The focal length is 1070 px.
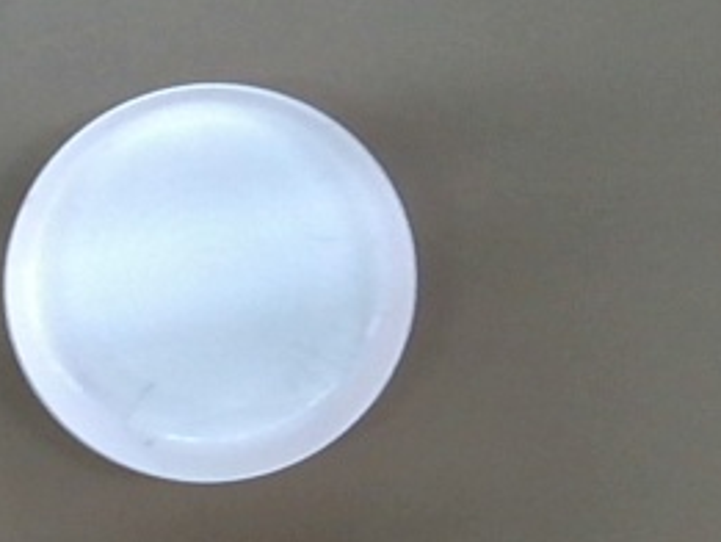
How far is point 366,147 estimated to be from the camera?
498 millimetres

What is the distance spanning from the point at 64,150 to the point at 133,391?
0.393ft

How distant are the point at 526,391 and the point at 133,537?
205mm

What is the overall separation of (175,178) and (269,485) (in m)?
0.159

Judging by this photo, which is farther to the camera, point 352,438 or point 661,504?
point 661,504

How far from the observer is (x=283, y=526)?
530mm

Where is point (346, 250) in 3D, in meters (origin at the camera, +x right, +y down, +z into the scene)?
(-0.008, -0.009, 0.501)

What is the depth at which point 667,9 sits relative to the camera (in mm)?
512

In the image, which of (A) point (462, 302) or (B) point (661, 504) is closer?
(A) point (462, 302)

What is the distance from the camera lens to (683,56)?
51.8 cm

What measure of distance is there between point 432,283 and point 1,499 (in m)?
0.232

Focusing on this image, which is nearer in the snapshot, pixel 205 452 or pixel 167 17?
pixel 167 17

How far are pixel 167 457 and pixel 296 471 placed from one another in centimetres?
6.6

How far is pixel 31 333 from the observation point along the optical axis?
18.68 inches

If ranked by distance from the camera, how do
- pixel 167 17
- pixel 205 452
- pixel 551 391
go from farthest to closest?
pixel 551 391 → pixel 205 452 → pixel 167 17

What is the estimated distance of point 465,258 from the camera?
51.8cm

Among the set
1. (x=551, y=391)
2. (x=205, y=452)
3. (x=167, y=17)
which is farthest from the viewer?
(x=551, y=391)

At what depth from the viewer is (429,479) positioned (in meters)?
0.539

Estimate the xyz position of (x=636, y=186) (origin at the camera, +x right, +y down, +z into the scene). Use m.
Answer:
(0.126, -0.039, 0.528)

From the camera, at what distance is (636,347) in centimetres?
54.5

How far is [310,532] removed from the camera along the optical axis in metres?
0.533

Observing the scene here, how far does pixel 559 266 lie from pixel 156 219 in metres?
0.192

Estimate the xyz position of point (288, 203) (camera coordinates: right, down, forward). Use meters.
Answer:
(-0.034, -0.031, 0.492)
